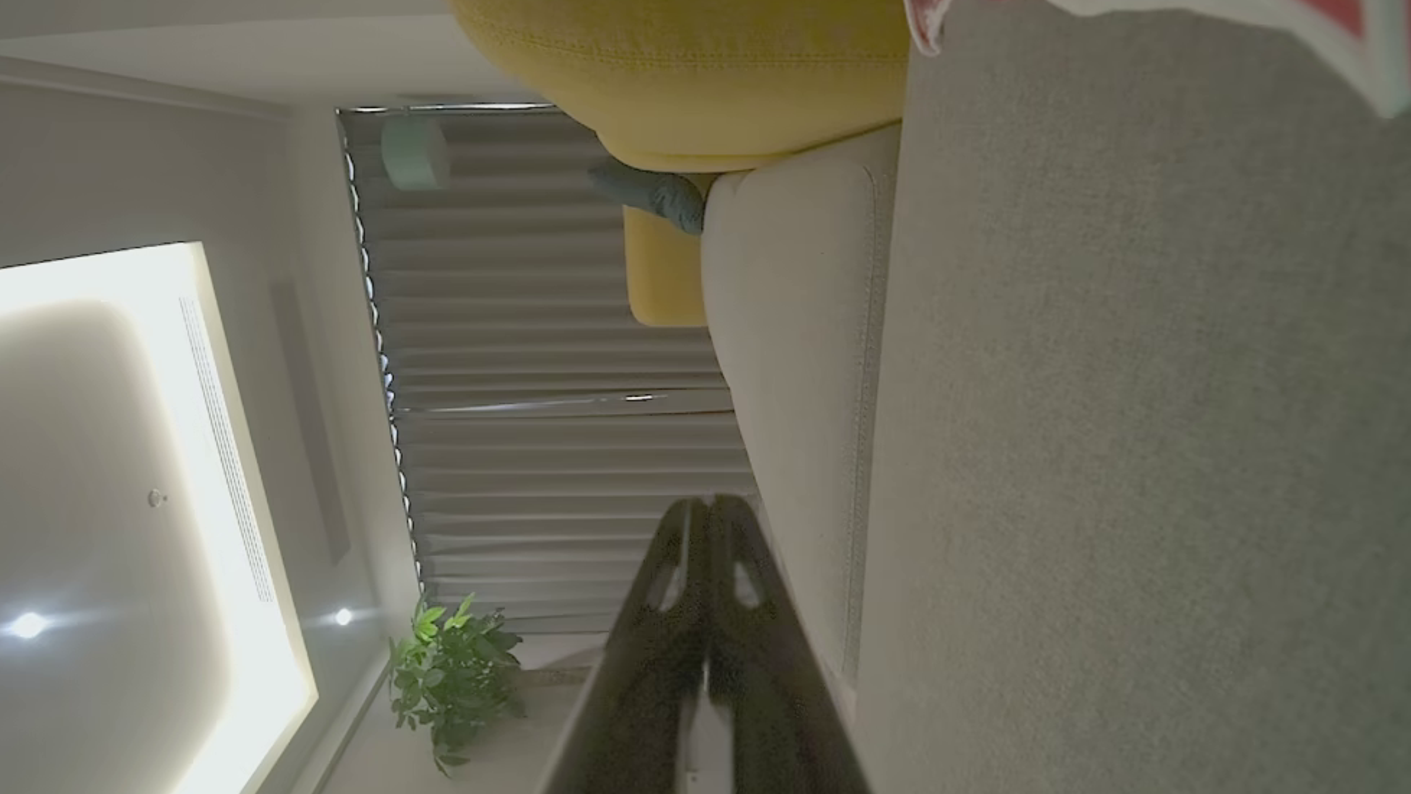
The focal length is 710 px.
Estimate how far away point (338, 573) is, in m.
3.947
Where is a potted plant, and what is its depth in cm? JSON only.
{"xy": [453, 663], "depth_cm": 354.0}
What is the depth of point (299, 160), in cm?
338.3
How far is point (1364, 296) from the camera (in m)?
0.118
